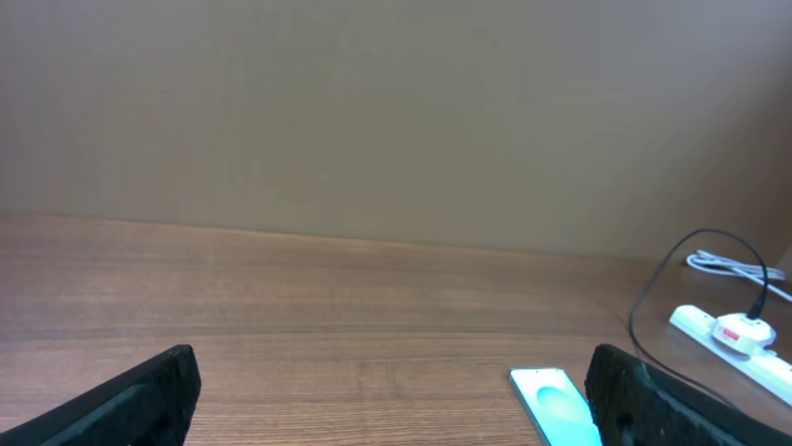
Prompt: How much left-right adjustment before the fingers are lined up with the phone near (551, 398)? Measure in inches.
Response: right 6.3

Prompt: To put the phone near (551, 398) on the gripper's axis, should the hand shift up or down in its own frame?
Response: down

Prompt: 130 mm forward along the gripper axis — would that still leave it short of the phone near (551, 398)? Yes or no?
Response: Yes.

